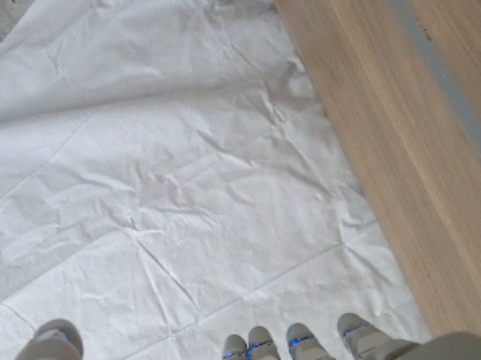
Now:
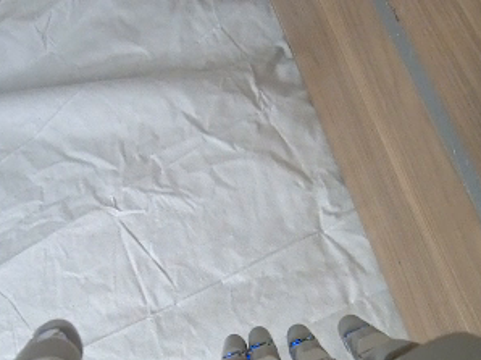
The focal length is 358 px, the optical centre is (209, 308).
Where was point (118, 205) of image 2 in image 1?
[136, 226]
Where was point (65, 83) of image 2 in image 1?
[78, 106]
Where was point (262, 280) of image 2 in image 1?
[284, 295]
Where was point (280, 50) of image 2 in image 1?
[292, 65]
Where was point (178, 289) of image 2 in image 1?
[199, 307]
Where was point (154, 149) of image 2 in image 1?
[169, 168]
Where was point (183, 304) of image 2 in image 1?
[204, 322]
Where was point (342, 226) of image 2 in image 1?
[364, 238]
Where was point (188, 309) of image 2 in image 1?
[209, 327]
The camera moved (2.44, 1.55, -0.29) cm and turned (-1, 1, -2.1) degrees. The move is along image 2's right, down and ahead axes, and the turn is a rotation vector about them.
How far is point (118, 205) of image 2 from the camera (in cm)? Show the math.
In image 1: (136, 226)
Lens distortion: small, but non-square pixels can throw off triangulation
Estimated depth ≈ 61.4 cm
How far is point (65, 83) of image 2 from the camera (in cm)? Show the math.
In image 1: (78, 106)
Lens distortion: small, but non-square pixels can throw off triangulation
Estimated depth ≈ 68.7 cm
